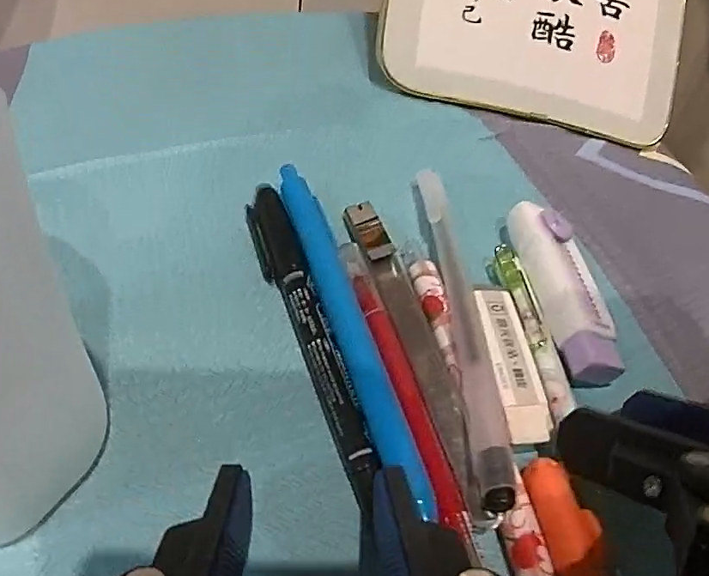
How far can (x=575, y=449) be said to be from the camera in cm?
13.0

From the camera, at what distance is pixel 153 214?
0.190 m

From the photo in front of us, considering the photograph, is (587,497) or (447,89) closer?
(587,497)

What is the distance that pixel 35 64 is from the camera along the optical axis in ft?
0.911

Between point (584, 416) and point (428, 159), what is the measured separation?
0.149m

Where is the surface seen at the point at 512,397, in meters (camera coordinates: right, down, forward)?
(0.047, 0.031, 0.148)

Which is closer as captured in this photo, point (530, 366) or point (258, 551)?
point (258, 551)

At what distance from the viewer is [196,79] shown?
27.0 centimetres

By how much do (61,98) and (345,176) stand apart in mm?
170

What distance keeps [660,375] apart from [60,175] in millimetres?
259

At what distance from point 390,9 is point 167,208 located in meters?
0.168

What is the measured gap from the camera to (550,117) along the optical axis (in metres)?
0.287

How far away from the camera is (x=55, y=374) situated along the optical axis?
0.326 feet

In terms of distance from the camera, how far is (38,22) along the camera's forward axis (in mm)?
449

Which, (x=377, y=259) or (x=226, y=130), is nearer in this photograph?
(x=377, y=259)

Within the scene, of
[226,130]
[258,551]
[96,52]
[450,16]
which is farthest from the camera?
[96,52]

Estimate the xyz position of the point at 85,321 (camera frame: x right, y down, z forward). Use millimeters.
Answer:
(-86, 9, 153)

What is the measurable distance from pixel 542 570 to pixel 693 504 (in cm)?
5.0

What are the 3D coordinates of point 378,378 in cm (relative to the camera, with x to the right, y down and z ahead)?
(0.7, 2.4, 14.1)

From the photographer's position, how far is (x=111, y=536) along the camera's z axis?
0.111 meters

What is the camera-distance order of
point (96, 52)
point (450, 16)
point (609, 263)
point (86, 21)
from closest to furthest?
point (609, 263)
point (450, 16)
point (96, 52)
point (86, 21)

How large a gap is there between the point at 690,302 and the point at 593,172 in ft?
0.299

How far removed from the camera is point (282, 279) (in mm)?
169
